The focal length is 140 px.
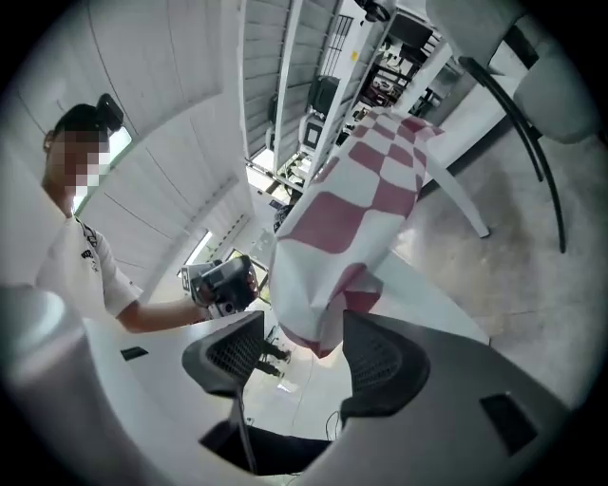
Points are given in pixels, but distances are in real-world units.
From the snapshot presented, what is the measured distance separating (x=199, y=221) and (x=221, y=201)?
2.913ft

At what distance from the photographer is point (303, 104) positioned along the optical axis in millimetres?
1194

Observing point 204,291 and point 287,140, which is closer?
point 204,291

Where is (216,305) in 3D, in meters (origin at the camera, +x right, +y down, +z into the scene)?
(-0.166, 0.130, 0.241)

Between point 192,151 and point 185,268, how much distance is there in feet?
8.35

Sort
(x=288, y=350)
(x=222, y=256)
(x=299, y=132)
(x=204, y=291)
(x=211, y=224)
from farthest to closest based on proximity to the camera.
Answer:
(x=222, y=256), (x=211, y=224), (x=288, y=350), (x=299, y=132), (x=204, y=291)

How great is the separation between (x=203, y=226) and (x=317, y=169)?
118.52 inches

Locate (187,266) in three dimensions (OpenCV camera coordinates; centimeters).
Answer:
(-23.4, 5.7, 24.7)

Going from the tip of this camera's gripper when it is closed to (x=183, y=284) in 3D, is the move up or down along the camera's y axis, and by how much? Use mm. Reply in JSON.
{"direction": "down", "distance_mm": 49}

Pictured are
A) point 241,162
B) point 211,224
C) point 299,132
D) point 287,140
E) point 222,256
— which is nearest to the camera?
point 299,132

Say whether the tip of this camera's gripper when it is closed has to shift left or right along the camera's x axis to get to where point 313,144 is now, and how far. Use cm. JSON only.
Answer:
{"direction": "right", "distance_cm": 12.1}

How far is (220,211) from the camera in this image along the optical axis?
3.44 metres

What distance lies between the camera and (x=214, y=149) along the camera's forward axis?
83.34 inches

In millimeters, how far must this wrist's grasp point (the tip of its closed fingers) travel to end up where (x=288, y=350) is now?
2512

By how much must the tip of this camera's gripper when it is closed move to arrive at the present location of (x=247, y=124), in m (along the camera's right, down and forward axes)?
(-0.565, -1.262, 1.125)

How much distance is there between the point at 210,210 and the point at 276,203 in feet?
9.20

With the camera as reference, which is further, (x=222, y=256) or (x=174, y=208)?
(x=222, y=256)

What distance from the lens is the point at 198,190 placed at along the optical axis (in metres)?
2.33

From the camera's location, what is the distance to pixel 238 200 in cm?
401.7

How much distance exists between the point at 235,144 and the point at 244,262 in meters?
3.04

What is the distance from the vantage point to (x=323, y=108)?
86.7cm

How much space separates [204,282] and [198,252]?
3169 mm

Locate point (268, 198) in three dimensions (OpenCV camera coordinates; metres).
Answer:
(-1.256, -1.513, 5.254)

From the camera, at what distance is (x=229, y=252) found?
447.8cm

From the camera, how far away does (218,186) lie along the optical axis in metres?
2.81

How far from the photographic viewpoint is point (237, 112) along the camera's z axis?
5.718ft
